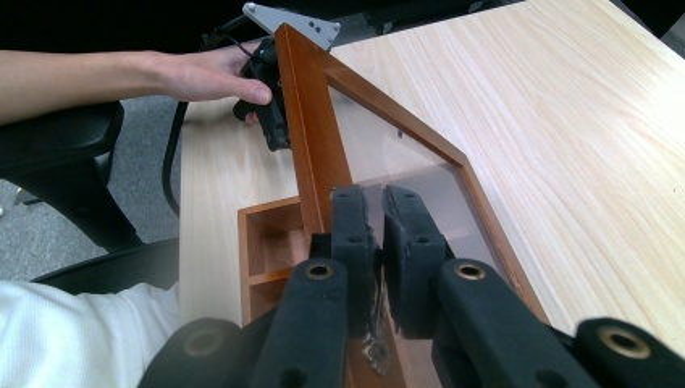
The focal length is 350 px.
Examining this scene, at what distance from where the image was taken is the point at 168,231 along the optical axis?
1108mm

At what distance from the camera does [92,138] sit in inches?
13.92

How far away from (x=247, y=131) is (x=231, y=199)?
9.4 centimetres

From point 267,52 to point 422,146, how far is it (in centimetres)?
16.0

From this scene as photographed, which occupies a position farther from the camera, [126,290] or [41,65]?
[126,290]

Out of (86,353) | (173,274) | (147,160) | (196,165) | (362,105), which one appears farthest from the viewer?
(147,160)

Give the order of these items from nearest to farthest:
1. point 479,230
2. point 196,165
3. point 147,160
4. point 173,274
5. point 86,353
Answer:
point 479,230, point 86,353, point 196,165, point 173,274, point 147,160

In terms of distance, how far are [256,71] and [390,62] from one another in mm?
208

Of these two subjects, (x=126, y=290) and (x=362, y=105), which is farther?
(x=126, y=290)

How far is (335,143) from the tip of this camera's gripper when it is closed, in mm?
71

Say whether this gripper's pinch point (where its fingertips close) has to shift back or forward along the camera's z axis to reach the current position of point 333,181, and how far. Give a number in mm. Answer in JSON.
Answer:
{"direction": "forward", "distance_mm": 40}

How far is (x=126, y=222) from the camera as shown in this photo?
523 millimetres

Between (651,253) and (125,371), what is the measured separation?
49.8 centimetres

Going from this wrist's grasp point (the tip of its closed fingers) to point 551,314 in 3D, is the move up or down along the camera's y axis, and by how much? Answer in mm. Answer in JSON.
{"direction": "down", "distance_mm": 92}

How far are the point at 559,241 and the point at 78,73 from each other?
486 millimetres

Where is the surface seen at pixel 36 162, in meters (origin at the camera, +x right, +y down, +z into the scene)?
(-0.306, -0.031, 0.349)

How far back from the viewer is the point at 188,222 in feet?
1.199

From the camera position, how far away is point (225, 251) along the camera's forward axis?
1.126ft

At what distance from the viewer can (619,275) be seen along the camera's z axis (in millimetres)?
294

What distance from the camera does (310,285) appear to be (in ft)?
0.220

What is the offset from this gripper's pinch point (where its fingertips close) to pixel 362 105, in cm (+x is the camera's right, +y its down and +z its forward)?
(0.5, -6.5, 12.0)

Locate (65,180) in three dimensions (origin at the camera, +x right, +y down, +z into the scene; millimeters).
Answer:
(-326, -16, 410)

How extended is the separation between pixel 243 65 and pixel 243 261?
195mm

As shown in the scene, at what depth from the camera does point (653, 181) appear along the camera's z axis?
0.335 meters

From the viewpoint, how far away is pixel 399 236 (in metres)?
0.083

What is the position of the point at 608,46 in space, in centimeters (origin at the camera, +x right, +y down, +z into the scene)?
(33.6, -18.6, 43.9)
